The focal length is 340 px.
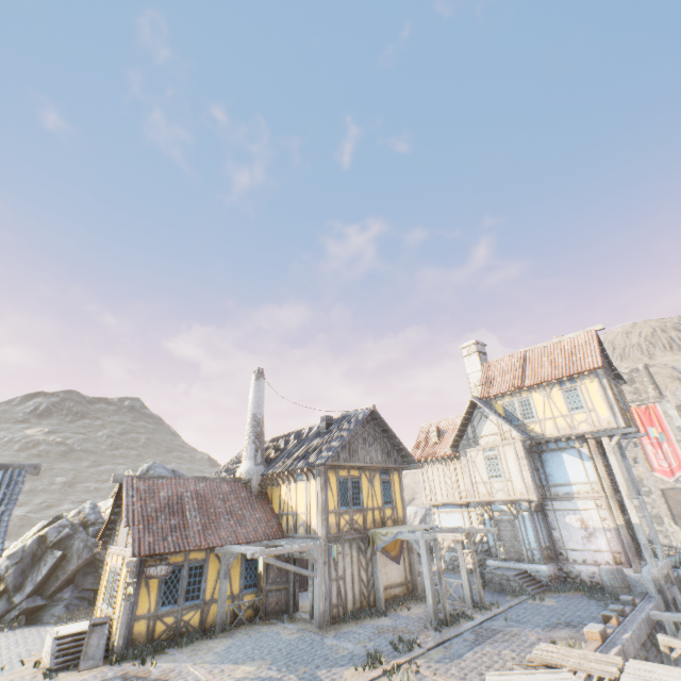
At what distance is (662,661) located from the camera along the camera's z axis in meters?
12.0

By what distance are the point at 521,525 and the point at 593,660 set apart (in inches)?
404

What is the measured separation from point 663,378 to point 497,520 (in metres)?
81.9

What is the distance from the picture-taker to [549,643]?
1066 cm

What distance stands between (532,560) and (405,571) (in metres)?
6.71

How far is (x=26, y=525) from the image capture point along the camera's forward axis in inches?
1700

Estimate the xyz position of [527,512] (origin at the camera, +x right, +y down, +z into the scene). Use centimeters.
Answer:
(1003, 923, 1830)

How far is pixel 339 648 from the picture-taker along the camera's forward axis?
438 inches

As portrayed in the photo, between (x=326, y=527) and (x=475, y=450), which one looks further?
(x=475, y=450)

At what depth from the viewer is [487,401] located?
21656 mm

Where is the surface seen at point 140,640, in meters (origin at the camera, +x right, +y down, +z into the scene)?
(-6.91, 10.37, 11.79)

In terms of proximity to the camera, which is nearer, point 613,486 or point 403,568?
point 403,568

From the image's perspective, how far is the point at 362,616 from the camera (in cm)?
1387

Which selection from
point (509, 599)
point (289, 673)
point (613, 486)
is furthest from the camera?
point (613, 486)

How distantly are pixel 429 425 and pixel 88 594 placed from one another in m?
23.6

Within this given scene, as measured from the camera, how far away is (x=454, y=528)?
1560 cm

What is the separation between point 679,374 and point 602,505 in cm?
8279

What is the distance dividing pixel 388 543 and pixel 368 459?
3835mm

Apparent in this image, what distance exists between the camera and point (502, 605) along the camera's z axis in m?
14.3

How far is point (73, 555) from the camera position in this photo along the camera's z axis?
17.7m

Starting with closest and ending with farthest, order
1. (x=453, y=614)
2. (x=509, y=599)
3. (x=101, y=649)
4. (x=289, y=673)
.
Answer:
(x=289, y=673), (x=101, y=649), (x=453, y=614), (x=509, y=599)

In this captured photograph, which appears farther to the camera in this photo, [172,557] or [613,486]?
[613,486]

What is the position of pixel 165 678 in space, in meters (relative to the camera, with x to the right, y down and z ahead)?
(-5.02, 9.68, 9.76)
